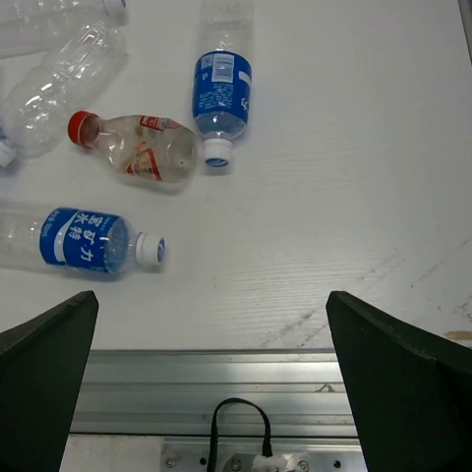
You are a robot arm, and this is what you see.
> With columns numbered from the right edge, is the column shift that would bring the red-capped bottle @ (137, 147) to the centre positive or negative?
negative
> If a tape measure were stretched from the aluminium rail @ (269, 393) to the red-capped bottle @ (137, 147), which way would it unroll in the image, right or left?
left
